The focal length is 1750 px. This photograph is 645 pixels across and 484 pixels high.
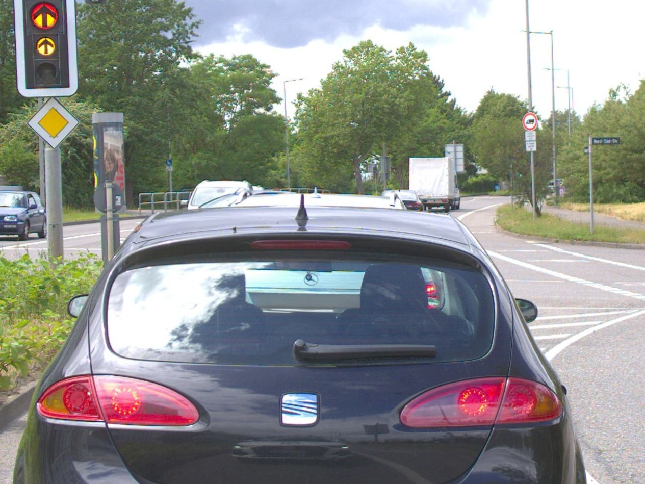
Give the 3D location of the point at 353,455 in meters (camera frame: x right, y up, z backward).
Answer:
(0.08, -0.58, -4.76)

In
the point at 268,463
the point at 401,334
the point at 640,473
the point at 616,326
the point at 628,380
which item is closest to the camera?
the point at 268,463

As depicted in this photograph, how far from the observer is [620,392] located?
44.0ft

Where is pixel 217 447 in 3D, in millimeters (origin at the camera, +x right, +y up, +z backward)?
(-295, -570, -4905)

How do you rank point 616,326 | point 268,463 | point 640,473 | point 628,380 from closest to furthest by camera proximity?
1. point 268,463
2. point 640,473
3. point 628,380
4. point 616,326

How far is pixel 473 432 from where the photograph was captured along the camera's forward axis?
475cm

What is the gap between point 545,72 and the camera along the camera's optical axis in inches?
2608

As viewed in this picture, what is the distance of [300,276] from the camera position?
17.1 feet

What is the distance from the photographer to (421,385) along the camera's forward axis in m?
4.95

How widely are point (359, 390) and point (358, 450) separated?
0.56 ft

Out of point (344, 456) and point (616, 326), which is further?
point (616, 326)

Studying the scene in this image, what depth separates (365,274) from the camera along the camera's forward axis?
16.7 ft

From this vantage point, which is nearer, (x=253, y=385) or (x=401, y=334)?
(x=253, y=385)

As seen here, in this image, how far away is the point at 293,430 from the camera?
4799 millimetres

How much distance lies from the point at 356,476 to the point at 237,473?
1.06 feet

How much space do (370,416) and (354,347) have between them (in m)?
0.77

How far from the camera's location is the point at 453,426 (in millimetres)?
4880

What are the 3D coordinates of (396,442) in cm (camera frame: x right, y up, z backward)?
(20, -55, -479)

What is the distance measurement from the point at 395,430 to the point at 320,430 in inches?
8.5

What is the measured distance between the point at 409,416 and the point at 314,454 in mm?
286

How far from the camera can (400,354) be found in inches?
215

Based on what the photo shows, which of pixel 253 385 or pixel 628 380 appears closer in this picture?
pixel 253 385

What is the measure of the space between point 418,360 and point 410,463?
15.3 inches
